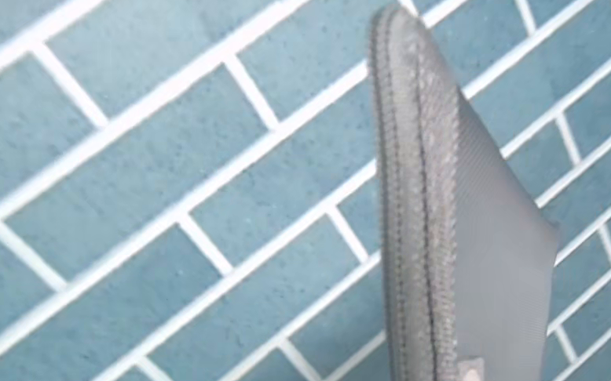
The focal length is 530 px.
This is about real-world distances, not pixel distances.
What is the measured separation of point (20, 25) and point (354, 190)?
15.7cm

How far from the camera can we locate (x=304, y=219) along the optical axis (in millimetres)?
311

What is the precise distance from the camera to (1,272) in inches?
11.62

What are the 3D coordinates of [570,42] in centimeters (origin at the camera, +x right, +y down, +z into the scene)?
(16.5, -8.8, 32.4)

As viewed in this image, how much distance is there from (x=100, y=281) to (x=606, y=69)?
12.59 inches

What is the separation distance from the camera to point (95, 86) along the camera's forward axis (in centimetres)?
29.2

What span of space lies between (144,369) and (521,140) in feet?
0.830

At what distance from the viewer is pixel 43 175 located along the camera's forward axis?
29.3 cm

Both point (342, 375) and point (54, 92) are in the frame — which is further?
point (342, 375)

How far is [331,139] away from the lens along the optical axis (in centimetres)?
30.9

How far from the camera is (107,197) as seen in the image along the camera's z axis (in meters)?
0.297

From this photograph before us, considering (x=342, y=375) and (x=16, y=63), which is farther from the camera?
(x=342, y=375)

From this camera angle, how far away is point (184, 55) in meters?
0.295

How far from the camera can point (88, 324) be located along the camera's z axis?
0.991 ft

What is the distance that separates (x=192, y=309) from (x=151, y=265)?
0.096ft

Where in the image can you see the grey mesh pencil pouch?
(473, 271)

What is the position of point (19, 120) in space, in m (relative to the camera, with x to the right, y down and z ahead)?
(-0.119, -0.024, 0.289)
